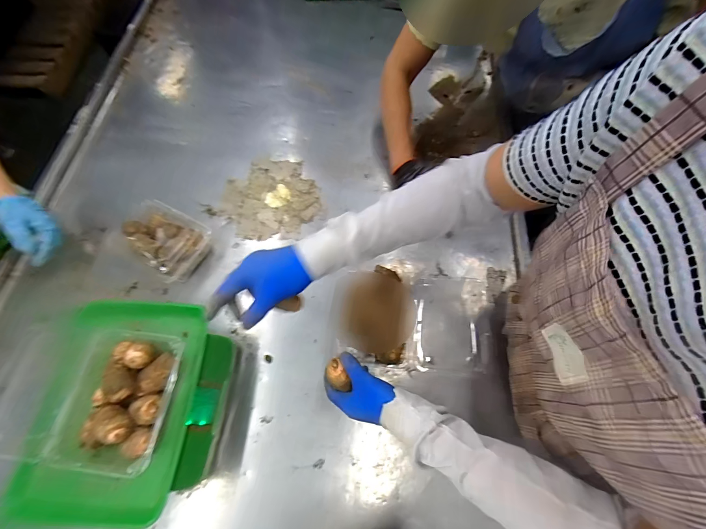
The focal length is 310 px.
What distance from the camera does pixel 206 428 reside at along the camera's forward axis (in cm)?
50.6

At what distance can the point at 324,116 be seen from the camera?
83.1cm

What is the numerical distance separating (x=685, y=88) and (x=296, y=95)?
0.834 m

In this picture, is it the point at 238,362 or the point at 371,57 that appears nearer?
the point at 238,362

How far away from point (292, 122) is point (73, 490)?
0.814 metres

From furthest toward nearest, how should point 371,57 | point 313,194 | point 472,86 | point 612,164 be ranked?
point 371,57
point 472,86
point 313,194
point 612,164

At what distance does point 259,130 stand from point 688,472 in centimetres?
88.6

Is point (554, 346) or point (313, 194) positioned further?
point (313, 194)

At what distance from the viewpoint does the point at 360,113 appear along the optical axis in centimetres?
83.3

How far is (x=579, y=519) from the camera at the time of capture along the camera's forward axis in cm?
29.5

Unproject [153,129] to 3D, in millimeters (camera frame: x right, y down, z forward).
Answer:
(-528, -356, 819)

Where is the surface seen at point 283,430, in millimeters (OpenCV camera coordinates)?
(-119, 285, 534)

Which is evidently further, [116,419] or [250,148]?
[250,148]

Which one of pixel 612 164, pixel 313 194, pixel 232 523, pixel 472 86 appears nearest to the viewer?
pixel 612 164

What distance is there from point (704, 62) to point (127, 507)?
70.8 centimetres

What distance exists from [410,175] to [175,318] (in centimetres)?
52.3

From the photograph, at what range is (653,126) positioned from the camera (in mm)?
209

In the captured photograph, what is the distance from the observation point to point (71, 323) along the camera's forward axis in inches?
19.26

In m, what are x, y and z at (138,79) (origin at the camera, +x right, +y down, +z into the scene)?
(-0.614, -0.532, 0.889)

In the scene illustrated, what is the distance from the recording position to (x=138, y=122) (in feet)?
2.709

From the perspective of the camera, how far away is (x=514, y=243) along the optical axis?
2.150 feet

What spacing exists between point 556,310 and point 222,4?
1.362 metres

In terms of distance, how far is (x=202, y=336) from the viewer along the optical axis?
0.512 m
